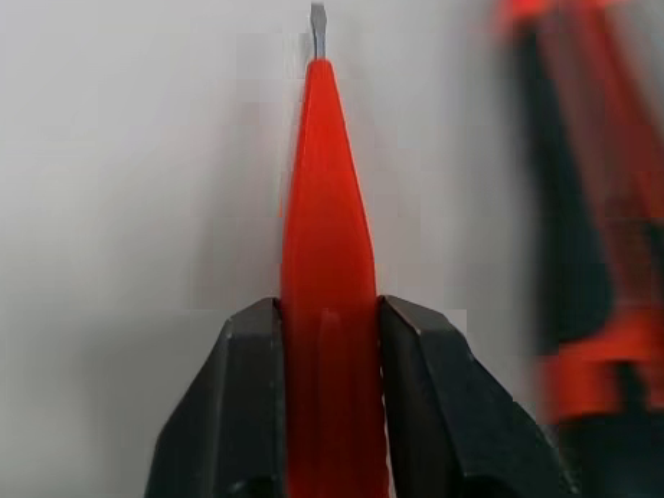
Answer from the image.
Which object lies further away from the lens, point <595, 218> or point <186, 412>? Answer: Point <595, 218>.
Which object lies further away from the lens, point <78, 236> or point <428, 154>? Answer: Point <428, 154>.
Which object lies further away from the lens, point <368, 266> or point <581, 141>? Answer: Point <581, 141>.
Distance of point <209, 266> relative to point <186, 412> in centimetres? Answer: 4.0 cm.
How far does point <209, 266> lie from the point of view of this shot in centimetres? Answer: 10.3 cm.
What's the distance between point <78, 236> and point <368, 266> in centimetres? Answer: 5.3 cm.
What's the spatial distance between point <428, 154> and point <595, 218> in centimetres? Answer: 3.4 cm.
